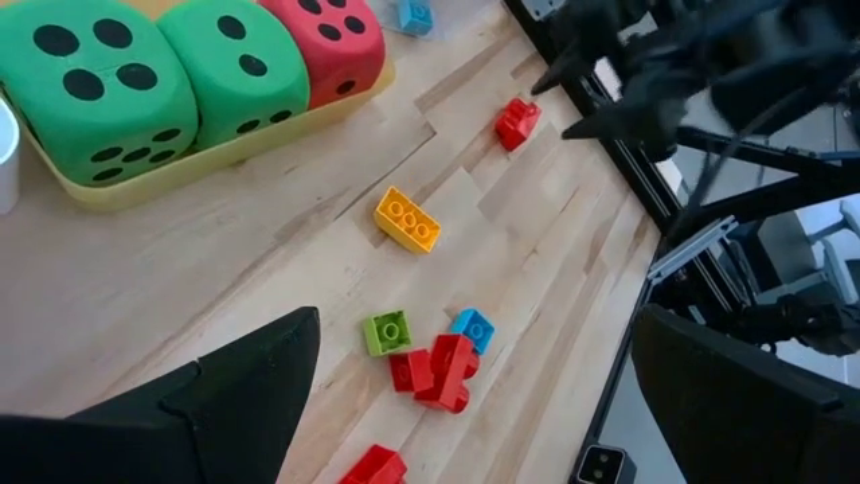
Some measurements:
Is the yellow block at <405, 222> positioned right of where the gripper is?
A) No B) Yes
A
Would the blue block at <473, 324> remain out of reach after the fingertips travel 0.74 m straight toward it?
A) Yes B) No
B
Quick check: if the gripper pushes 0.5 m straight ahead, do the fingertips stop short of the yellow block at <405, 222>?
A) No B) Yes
A
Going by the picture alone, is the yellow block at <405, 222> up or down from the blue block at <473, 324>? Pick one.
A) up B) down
A
